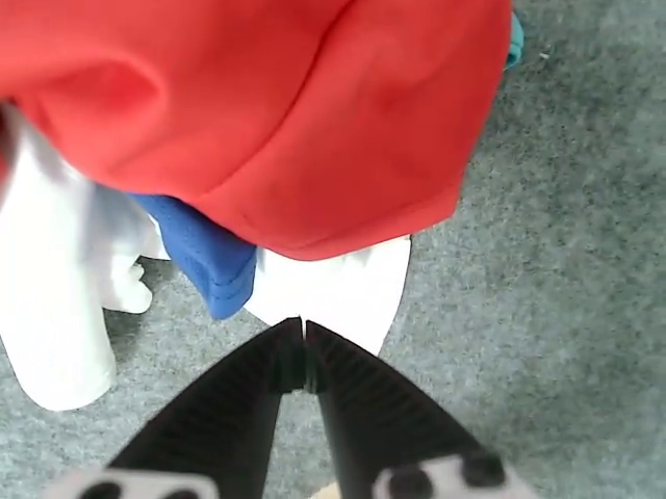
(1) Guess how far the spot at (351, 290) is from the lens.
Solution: About 18.3cm.
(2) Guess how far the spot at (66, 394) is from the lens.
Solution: About 18.5cm.
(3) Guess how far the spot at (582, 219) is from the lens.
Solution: About 19.7cm.
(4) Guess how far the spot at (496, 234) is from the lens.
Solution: About 19.9cm.
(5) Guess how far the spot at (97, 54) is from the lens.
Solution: About 6.6cm.
